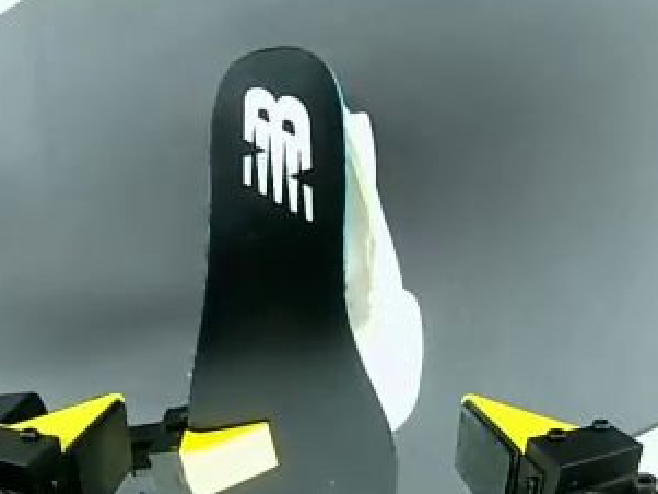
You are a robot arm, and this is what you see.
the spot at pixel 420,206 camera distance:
40 centimeters
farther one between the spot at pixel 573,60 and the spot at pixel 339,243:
the spot at pixel 573,60
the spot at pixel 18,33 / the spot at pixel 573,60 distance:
62 centimeters
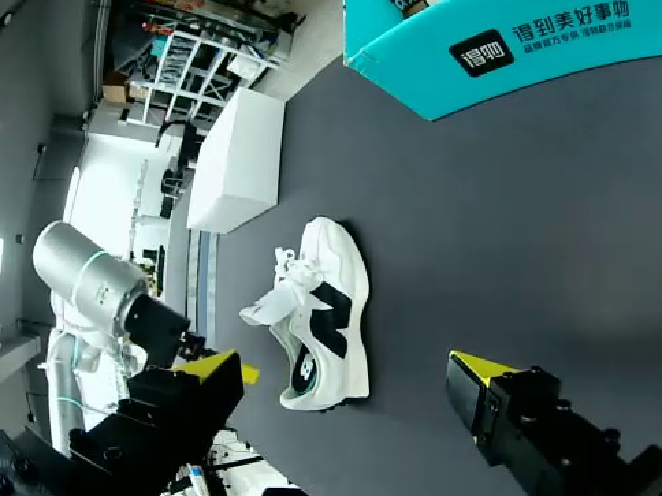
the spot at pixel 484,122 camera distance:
29 centimeters
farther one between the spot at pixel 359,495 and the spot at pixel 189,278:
the spot at pixel 189,278
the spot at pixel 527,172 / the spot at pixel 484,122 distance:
9 centimeters
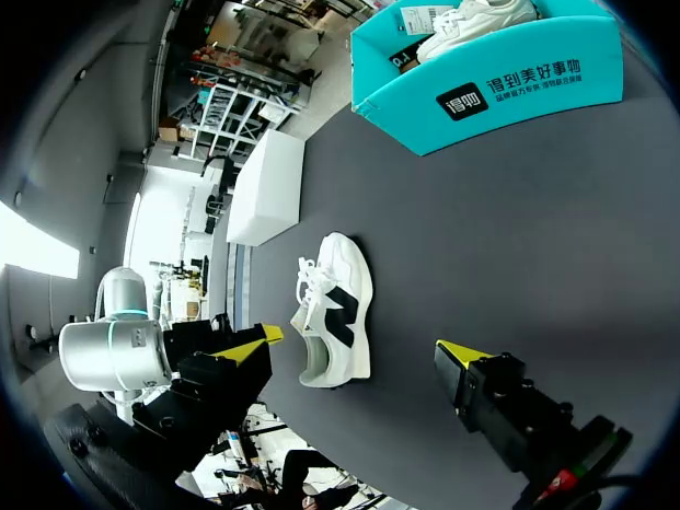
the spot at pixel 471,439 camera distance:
21 centimeters
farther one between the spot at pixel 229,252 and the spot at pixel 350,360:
the spot at pixel 229,252
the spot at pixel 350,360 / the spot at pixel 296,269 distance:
34 centimeters
